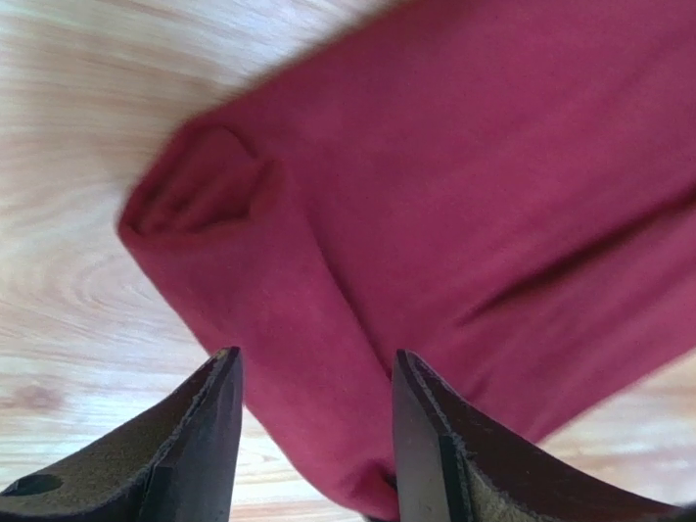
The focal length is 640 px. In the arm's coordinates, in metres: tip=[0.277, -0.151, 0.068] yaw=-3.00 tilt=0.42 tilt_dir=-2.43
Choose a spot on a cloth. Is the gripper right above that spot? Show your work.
Cloth: at (605, 147)
Where the gripper would land: (256, 248)
Offset right in the image ≈ 0.127 m
Offset up in the image ≈ 0.010 m
Image right, in the arm's axes = (cos(yaw), sin(yaw)) = (cos(-3.00), sin(-3.00)) = (-0.990, -0.141)
Image up, in the arm's axes = (-sin(yaw), cos(yaw)) = (0.141, -0.990)
Move = offset right · image right + offset up · image up = 0.127 · (-0.990, -0.141) + 0.010 · (0.141, -0.990) = (-0.124, -0.028) m
Goal = tip + move = (0.277, -0.151) + (-0.124, -0.028) = (0.153, -0.179) m
Length of the move = √((-0.124)² + (-0.028)²) = 0.127 m
Lined up (within 0.02 m)? 0.127 ≥ 0.02, so no
